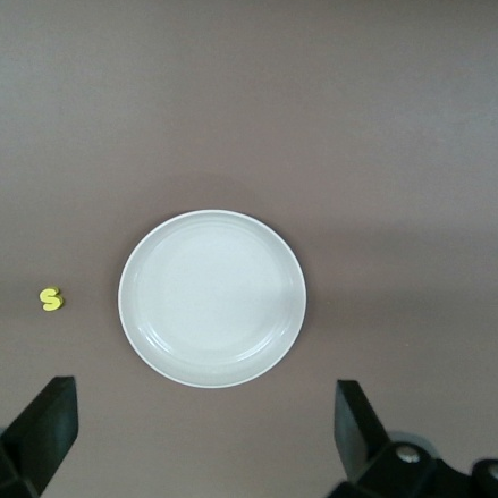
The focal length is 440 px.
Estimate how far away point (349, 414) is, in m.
0.127
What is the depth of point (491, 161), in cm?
47.3
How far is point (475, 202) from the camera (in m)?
0.481
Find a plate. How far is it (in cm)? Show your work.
Location: (211, 295)
Edges: (118, 298), (305, 298)
Apparent size = 305 - 118 = 187 px
Physical size ≈ 19.8 cm
Depth = focal length × physical size / apparent size = 440 × 19.8 / 187 = 46.6 cm
